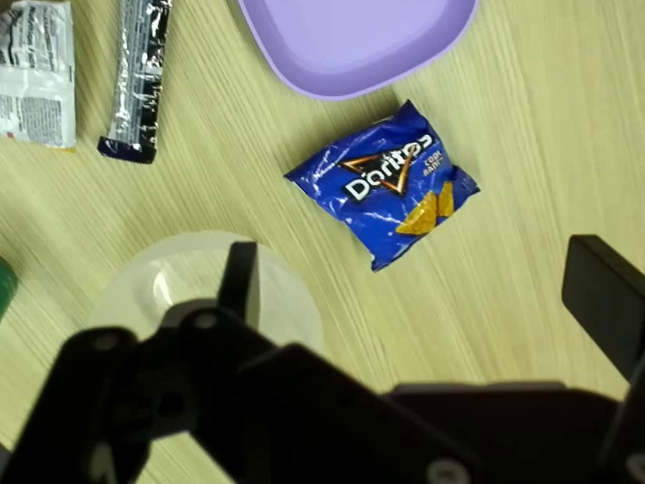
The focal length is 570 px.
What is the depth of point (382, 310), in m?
0.61
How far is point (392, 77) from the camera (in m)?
0.48
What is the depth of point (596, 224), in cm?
60.1
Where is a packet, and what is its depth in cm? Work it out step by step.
Position in the image: (381, 178)
Edges: (338, 219), (440, 139)
Size in the image = sqrt((440 - 338)^2 + (219 - 139)^2) = 130 px
Physical size: about 10.9 cm
Depth = focal length * physical size / size in the image = 570 * 10.9 / 130 = 47.8 cm
